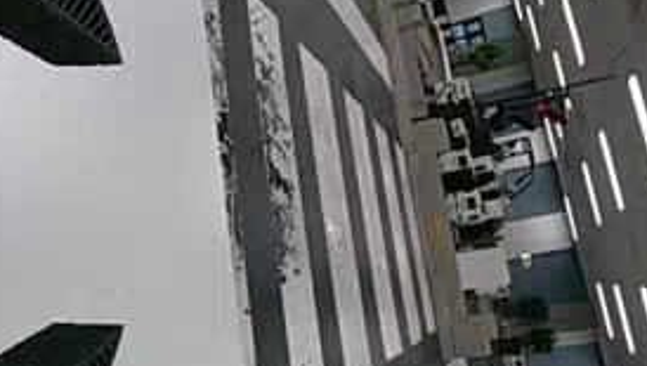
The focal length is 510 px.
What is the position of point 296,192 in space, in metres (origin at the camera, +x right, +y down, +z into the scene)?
(-0.158, 0.054, 2.906)

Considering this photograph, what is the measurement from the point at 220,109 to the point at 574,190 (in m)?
11.700

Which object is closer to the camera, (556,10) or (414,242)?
(414,242)

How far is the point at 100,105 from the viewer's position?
46.6 cm

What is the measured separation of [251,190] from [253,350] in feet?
2.366

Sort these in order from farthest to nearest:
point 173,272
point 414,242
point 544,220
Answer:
1. point 544,220
2. point 414,242
3. point 173,272

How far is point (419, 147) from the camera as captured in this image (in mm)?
6917

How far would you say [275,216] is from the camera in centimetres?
256.5

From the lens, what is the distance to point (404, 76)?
6977 millimetres

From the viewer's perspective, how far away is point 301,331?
2556 millimetres

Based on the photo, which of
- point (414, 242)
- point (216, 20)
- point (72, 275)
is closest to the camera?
point (72, 275)

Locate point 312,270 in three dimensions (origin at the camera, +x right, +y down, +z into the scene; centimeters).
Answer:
(-6.4, 49.4, 288.9)

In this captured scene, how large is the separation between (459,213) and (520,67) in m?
7.022

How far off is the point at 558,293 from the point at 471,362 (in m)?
6.325

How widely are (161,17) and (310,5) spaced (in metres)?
3.561

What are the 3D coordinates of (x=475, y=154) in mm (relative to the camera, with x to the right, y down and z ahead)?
(2922, -544, 10029)

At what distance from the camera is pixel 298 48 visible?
348.5 centimetres

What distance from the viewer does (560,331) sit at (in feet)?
44.670

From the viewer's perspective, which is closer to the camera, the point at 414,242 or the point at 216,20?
the point at 216,20

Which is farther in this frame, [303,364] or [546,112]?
[546,112]

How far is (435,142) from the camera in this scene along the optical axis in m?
6.937

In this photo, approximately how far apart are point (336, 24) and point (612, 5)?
369.6 centimetres

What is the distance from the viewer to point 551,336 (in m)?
13.670
